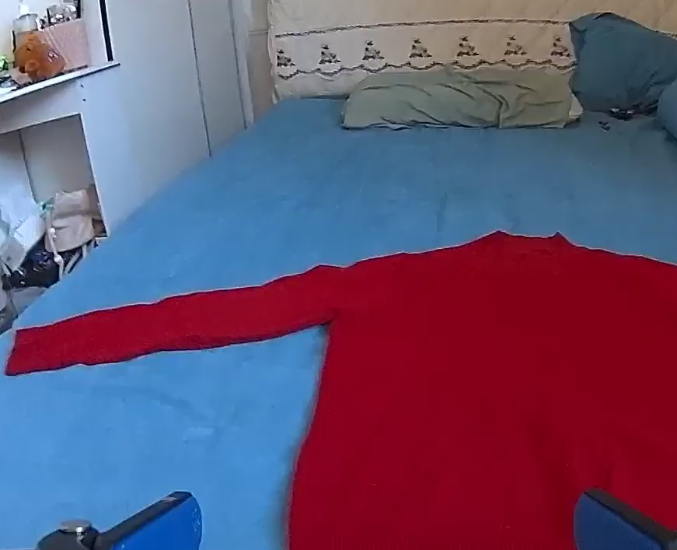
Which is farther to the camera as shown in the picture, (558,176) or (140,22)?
(140,22)

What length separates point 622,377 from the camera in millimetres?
486

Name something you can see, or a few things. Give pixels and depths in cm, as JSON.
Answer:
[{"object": "bed", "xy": [159, 441], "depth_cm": 48.3}, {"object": "red sweater", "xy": [517, 402], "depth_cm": 47.6}]

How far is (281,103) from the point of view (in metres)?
1.844

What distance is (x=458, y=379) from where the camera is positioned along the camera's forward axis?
51.7 cm

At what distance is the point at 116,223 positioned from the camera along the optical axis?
4.117ft

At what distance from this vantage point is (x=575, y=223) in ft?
2.771

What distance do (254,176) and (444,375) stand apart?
771mm

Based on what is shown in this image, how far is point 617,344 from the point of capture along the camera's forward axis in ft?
1.764

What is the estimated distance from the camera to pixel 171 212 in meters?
1.018

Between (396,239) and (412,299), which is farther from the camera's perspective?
(396,239)

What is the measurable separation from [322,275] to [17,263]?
94.5cm

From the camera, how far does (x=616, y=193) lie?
0.958m

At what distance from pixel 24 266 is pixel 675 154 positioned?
1.579 meters

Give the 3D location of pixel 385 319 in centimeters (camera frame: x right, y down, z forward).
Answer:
(5.1, 4.8, 62.8)

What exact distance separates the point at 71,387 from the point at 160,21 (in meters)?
1.255

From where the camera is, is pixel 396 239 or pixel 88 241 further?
pixel 88 241

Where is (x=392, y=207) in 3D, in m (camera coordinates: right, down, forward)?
(0.089, -0.113, 0.959)
